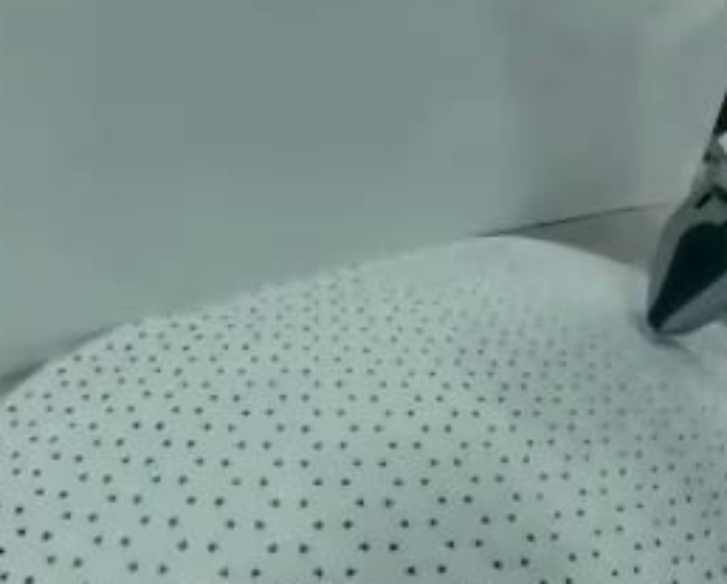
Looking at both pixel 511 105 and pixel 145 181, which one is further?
pixel 511 105

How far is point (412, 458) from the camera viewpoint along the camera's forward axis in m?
0.22

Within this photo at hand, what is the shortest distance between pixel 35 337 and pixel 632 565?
387 millimetres

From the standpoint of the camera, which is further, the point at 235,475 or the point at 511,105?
the point at 511,105

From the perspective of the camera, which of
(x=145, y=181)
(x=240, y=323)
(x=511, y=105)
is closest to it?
(x=145, y=181)

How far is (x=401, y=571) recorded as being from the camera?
0.540 ft

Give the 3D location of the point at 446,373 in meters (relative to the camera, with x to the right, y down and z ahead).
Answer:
(0.056, 0.053, 0.279)

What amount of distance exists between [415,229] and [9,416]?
36.9 centimetres

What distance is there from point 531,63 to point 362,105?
0.678ft

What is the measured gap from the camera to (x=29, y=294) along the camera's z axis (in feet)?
0.75

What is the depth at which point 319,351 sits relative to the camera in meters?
0.28

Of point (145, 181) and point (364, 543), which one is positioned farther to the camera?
point (145, 181)

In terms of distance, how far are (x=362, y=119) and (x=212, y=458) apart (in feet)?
0.87

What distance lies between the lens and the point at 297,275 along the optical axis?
14.15 inches

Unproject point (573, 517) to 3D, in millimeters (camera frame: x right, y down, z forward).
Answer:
(115, 115, 198)

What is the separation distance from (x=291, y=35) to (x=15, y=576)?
0.34 m

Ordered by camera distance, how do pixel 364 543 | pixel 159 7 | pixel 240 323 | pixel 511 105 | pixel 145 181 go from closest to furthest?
pixel 364 543 < pixel 159 7 < pixel 145 181 < pixel 240 323 < pixel 511 105

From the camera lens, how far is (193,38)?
228 mm

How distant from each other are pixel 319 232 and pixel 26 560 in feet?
0.99

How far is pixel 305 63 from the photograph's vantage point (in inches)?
10.98

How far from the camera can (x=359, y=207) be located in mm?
368

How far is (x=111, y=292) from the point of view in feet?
0.87

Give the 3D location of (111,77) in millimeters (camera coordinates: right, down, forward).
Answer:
(-136, -126, 210)
